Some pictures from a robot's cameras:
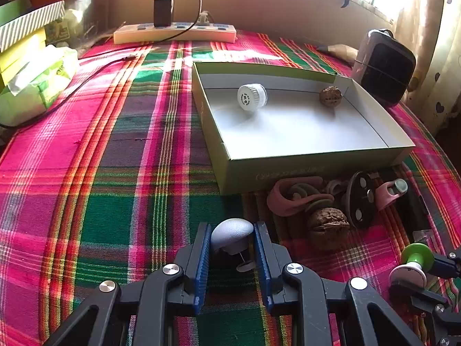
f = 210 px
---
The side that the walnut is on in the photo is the right.
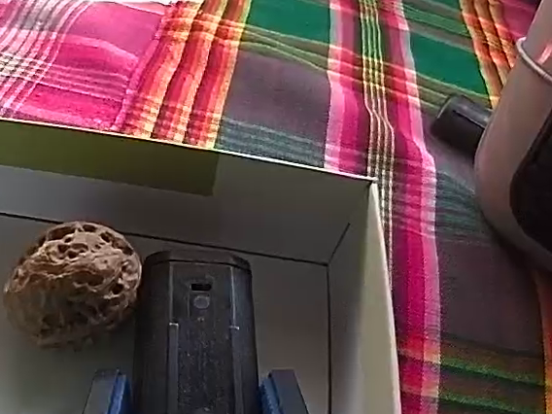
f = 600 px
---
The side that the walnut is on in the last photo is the left.
